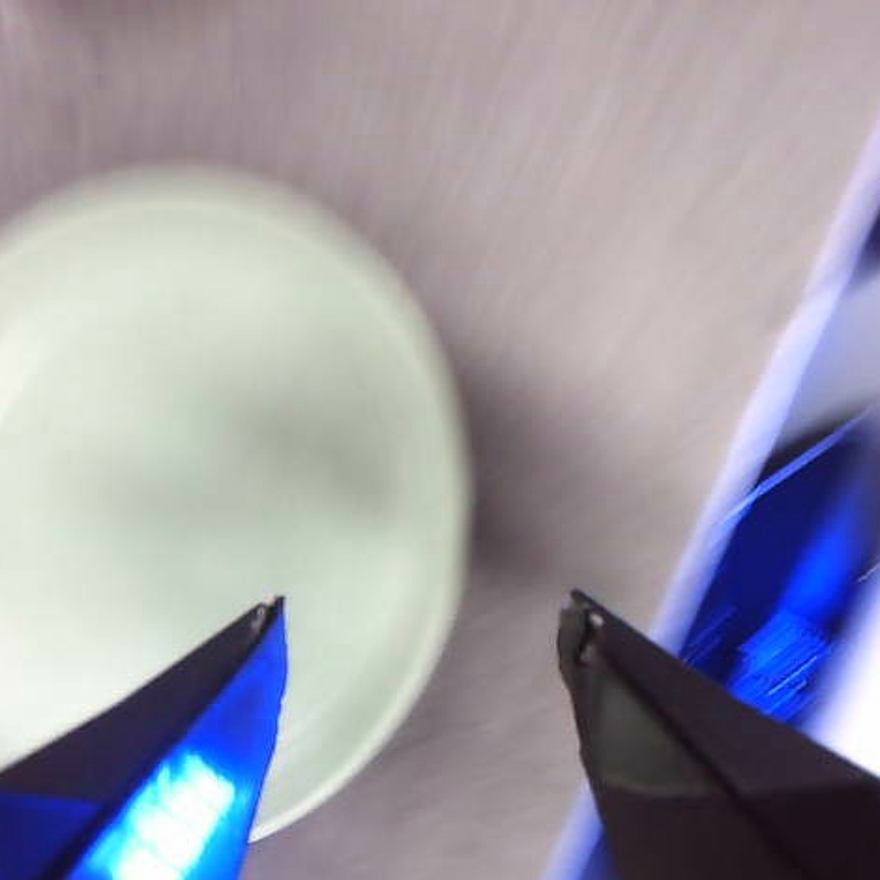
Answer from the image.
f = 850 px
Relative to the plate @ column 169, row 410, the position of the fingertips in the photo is lower.
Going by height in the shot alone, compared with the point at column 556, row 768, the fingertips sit higher.
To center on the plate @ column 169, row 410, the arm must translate left.
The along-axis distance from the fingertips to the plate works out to 0.165 m.
